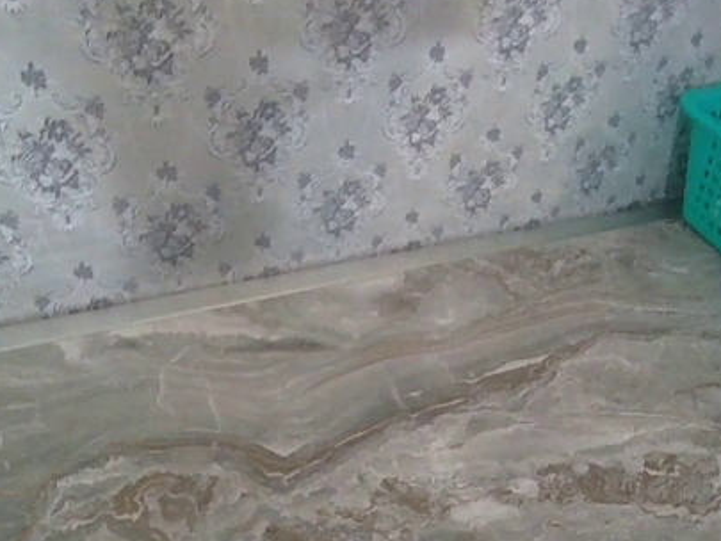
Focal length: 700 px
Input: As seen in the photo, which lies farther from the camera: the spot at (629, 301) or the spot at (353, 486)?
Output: the spot at (629, 301)
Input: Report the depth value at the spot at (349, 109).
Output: 46.3 cm
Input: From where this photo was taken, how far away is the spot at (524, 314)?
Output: 49.1 cm
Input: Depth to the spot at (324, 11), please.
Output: 41.6 cm
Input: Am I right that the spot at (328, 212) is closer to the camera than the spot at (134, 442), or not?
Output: nope
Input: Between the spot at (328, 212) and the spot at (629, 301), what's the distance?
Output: 23.4 cm
